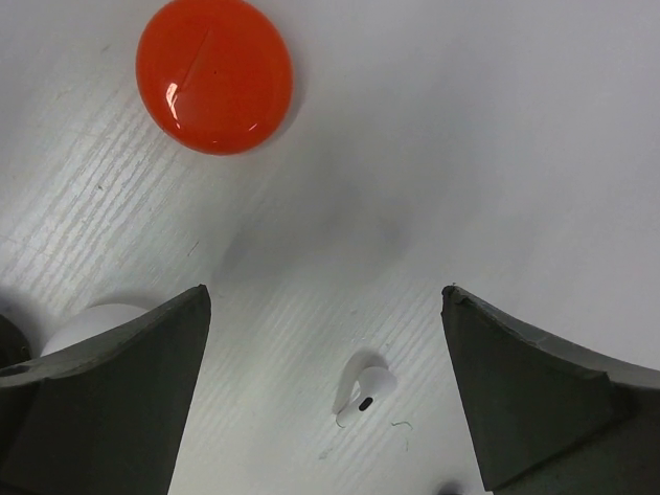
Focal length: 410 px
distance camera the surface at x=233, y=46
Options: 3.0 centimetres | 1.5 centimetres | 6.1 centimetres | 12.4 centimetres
12.4 centimetres
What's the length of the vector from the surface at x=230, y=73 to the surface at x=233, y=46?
0.8 centimetres.
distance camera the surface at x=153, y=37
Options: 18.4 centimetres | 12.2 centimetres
12.2 centimetres
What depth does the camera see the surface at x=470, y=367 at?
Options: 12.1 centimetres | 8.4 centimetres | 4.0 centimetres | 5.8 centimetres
12.1 centimetres
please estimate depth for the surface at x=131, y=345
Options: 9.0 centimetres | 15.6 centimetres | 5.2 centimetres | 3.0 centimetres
9.0 centimetres
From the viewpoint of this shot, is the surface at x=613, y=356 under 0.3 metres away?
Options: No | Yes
Yes
